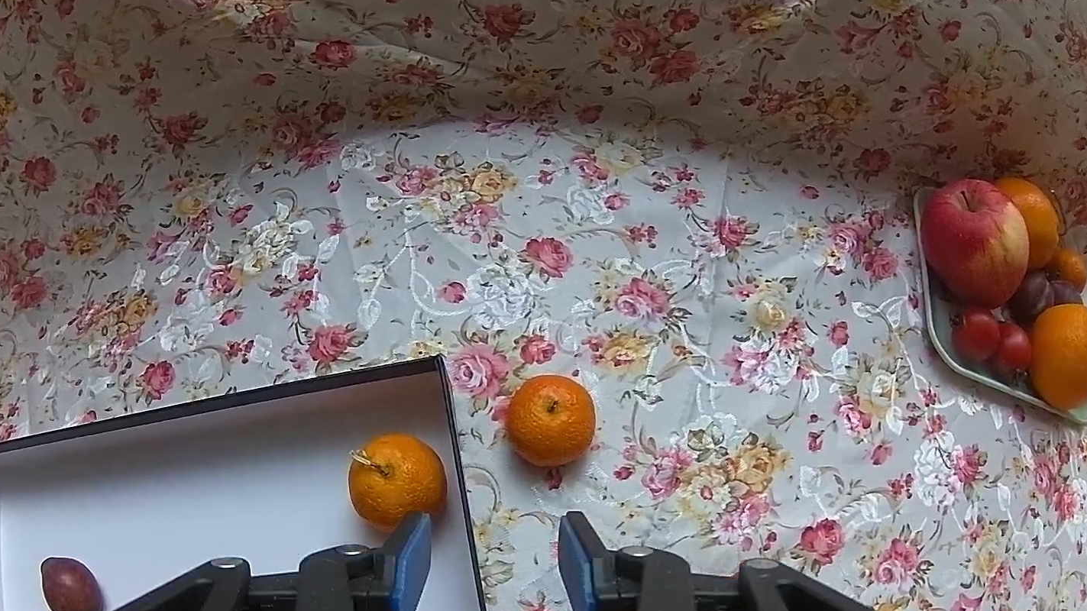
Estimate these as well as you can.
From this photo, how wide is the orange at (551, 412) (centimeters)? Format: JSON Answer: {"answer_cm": 4.0}
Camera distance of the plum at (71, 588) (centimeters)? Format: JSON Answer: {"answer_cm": 22.5}
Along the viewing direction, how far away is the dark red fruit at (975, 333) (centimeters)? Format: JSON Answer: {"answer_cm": 25.0}
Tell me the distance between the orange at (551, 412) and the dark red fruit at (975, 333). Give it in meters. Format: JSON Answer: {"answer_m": 0.264}
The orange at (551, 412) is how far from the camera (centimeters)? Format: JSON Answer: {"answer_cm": 24.5}
